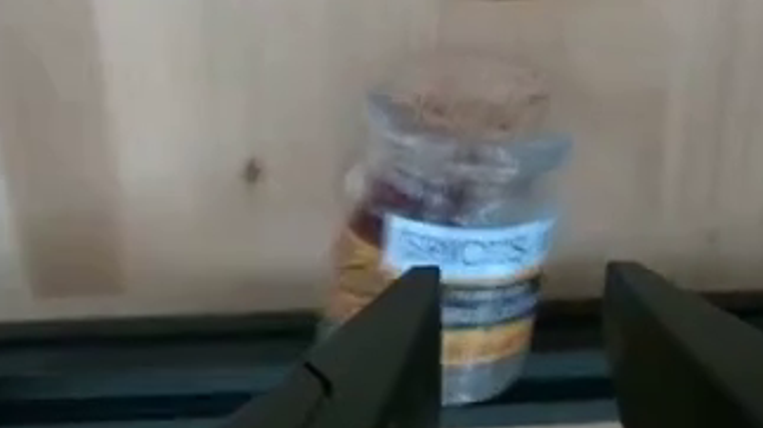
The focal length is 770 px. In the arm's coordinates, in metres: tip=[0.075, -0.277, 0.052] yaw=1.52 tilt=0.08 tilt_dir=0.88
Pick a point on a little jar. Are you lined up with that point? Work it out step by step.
Little jar: at (452, 235)
Spot straight below the gripper: (495, 210)
Gap right in the image ≈ -0.008 m
Gap up in the image ≈ -0.004 m
Image right, in the arm's axes = (cos(yaw), sin(yaw)) = (cos(1.52), sin(1.52)) = (0.051, 0.999)
Image up, in the arm's axes = (-sin(yaw), cos(yaw)) = (-0.999, 0.051)
Move = gap right × image right + gap up × image up = -0.008 × (0.051, 0.999) + (-0.004) × (-0.999, 0.051) = (0.004, -0.008) m
Goal = tip + move = (0.075, -0.277) + (0.004, -0.008) = (0.079, -0.285) m
Distance to move = √(0.004² + (-0.008)²) = 0.009 m
Lined up (within 0.02 m)? 0.009 < 0.02, so yes
